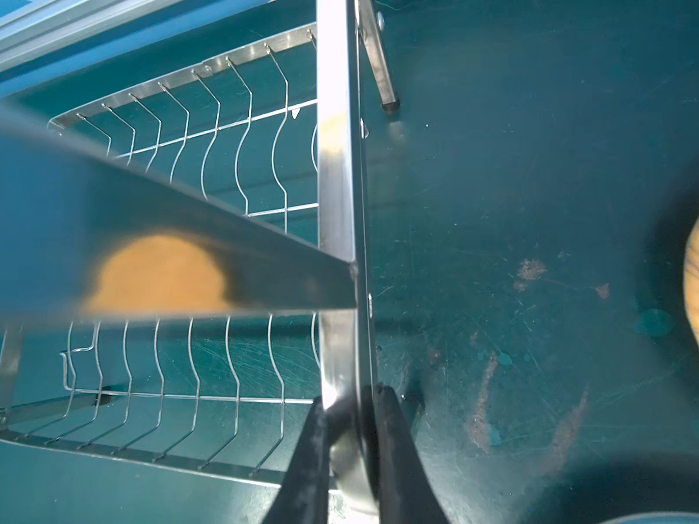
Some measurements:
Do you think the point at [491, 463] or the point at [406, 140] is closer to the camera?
point at [491, 463]
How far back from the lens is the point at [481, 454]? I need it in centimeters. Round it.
20
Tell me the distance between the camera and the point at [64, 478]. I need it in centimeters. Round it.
31
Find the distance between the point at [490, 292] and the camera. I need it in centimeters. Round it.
21
